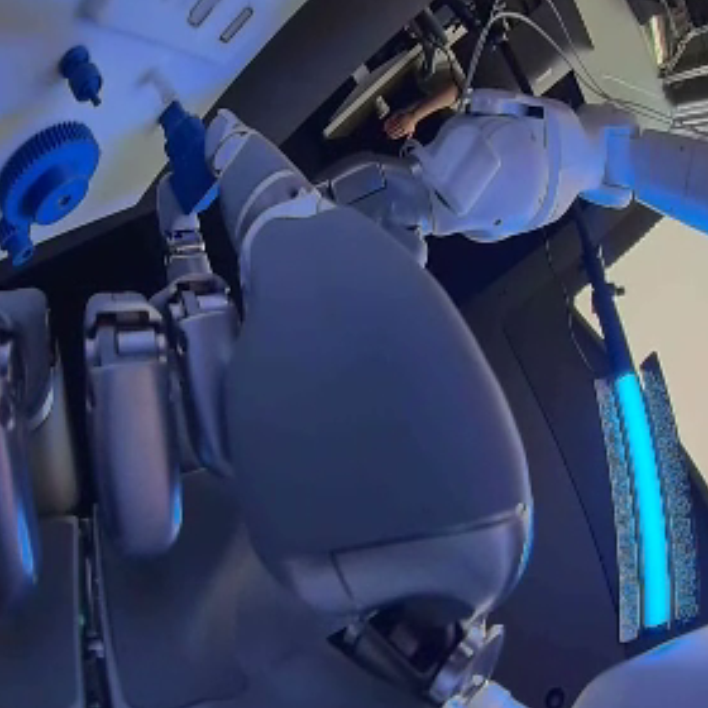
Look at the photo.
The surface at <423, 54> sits 131.6cm from the camera.
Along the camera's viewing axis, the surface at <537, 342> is 236.5cm out.
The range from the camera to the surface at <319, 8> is 22.3cm.
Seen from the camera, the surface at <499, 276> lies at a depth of 314.3cm.
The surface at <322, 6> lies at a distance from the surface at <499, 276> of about 326.1cm.
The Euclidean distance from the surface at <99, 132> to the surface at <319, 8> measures 20.1cm.
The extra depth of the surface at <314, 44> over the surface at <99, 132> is 15.1cm.
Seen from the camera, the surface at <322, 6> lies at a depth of 22.2cm.
